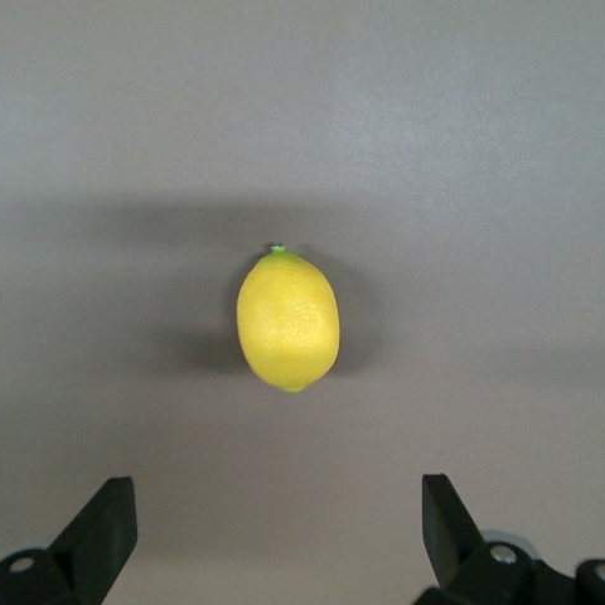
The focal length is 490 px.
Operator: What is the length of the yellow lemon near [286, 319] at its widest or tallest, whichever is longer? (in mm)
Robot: 89 mm, roughly.
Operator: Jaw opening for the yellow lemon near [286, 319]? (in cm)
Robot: About 6.2 cm, judging by the image.
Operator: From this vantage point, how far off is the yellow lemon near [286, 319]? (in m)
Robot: Somewhere near 0.289 m.
